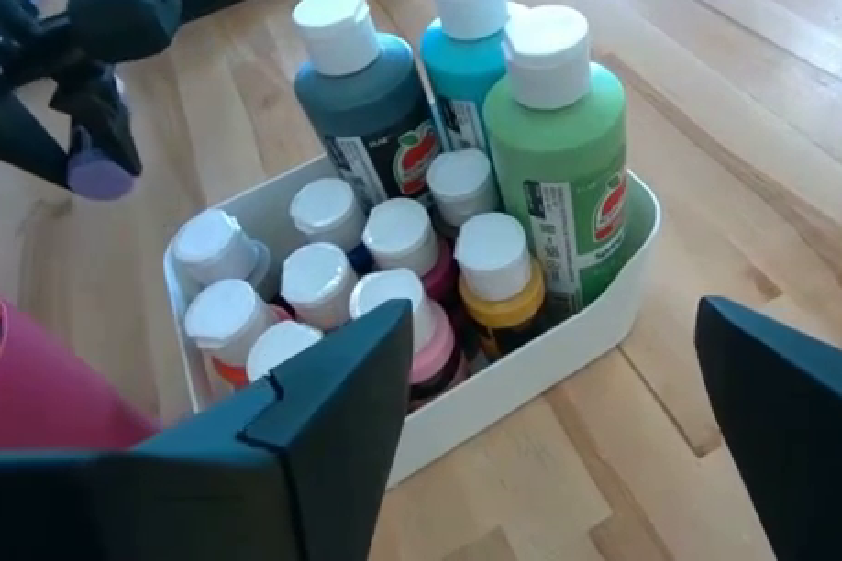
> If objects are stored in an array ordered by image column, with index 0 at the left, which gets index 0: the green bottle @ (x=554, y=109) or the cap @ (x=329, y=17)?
The cap.
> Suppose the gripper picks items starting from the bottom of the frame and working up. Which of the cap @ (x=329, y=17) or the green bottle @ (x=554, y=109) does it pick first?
The green bottle.
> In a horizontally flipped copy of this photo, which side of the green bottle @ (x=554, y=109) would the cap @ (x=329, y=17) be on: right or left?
Right.
